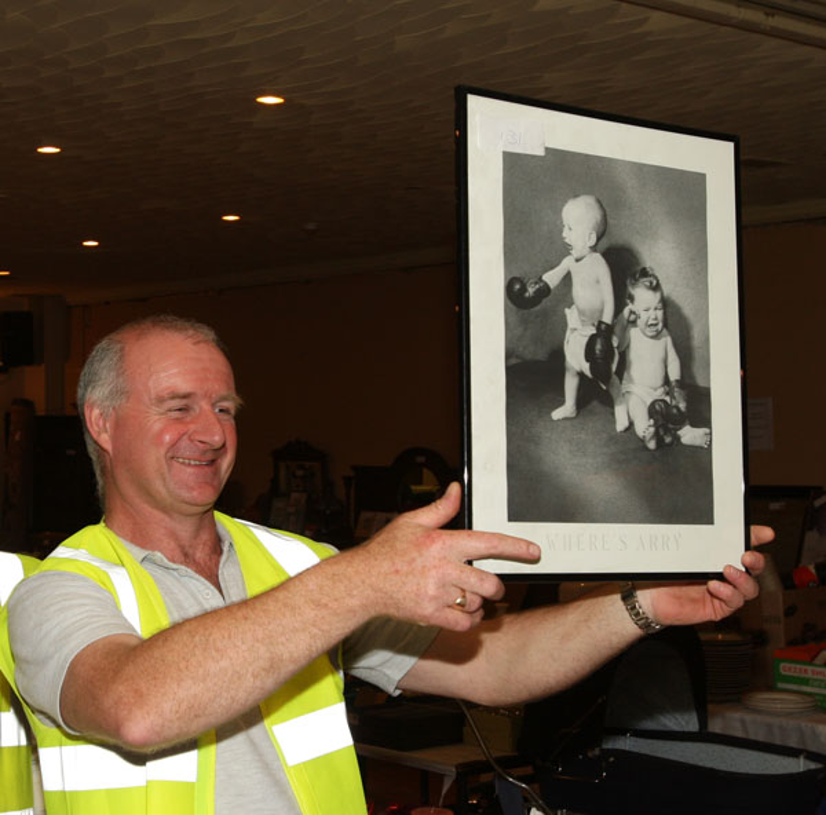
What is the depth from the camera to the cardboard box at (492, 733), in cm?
347.1
